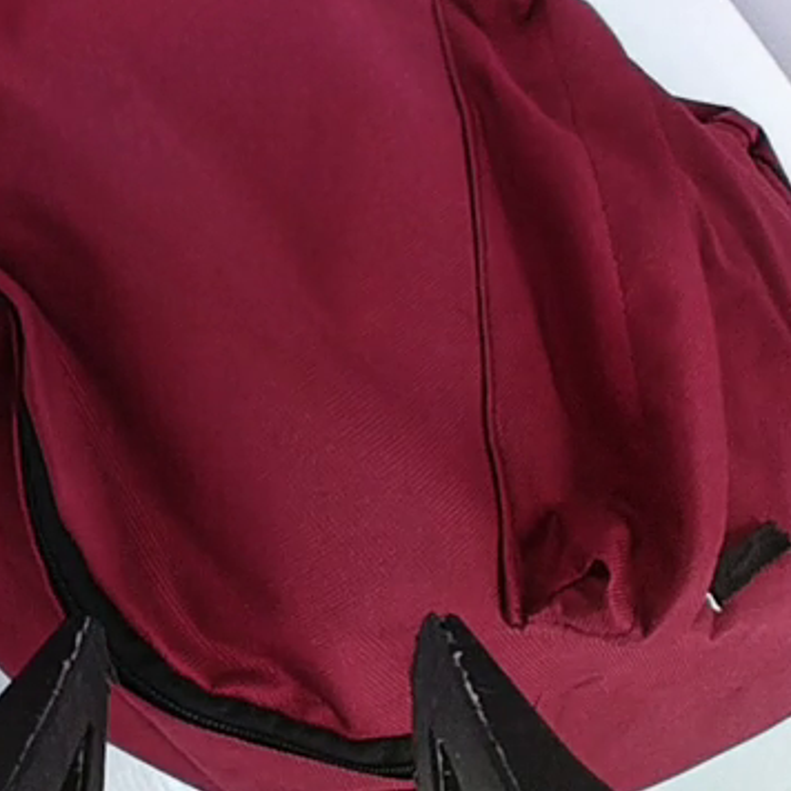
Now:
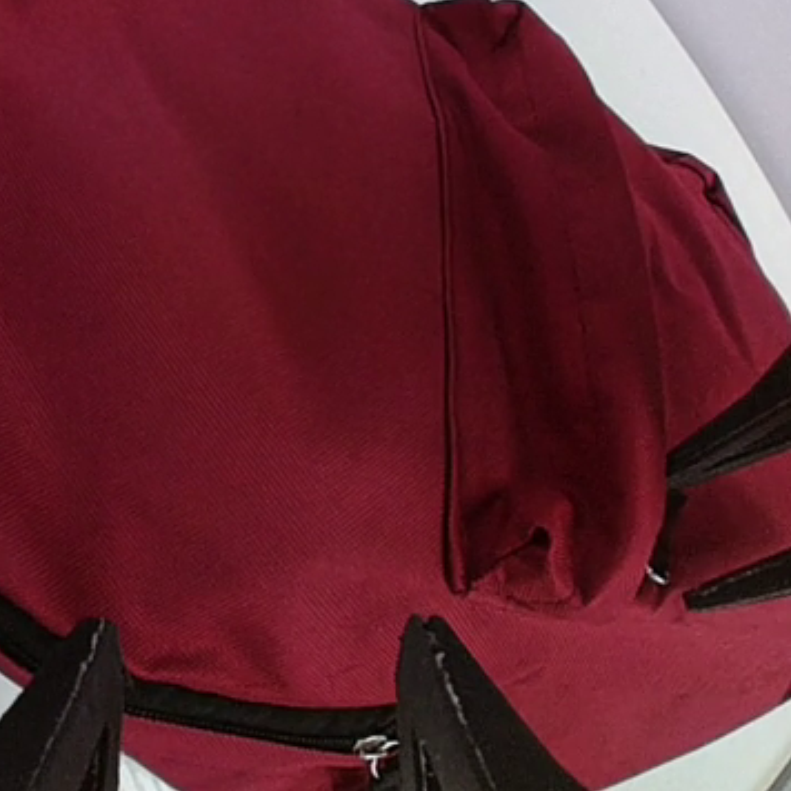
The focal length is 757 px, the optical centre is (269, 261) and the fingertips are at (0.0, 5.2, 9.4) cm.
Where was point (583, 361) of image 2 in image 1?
[632, 368]
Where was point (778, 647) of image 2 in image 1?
out of view
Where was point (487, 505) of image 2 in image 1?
[542, 527]
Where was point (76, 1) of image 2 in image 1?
[72, 25]
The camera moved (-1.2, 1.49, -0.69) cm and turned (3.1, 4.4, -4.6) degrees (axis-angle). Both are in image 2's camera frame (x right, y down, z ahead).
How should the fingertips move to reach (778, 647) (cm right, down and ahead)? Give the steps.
In image 1: out of view, so can't triangulate
Depth: about 21.2 cm
Right of the camera: about 18.9 cm
Down from the camera: about 14.4 cm
From the fingertips = (right, down, depth) - fingertips = (18.9, 14.4, 21.2) - (0.0, 5.2, 9.4) = (18.9, 9.2, 11.8) cm
Between the fingers? no
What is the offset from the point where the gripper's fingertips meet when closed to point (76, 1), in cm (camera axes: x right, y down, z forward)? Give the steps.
In image 1: (72, 25)
Lens distortion: large, but it has little effect on this depth
Corrected for the turn = (72, 25) rotated by (-3.1, -4.4, 4.6) degrees = (31, 47)
Shift in y = 47 - 1 = 46 px
Pixels from centre = 47 - 261 = -214 px
Depth = (focal length * move down - pixels from centre * move ahead) / shift = (757 * 1.49 - (-214) * (-0.69)) / 46 = (1127.93 - 147.66) / 46 = 980.27 / 46 = 21.3 cm
Right of the camera: about -5.8 cm
Down from the camera: about -7.8 cm
From the fingertips = (right, down, depth) - fingertips = (-5.8, -7.8, 21.3) - (0.0, 5.2, 9.4) = (-5.8, -13.0, 11.9) cm
Between the fingers? no
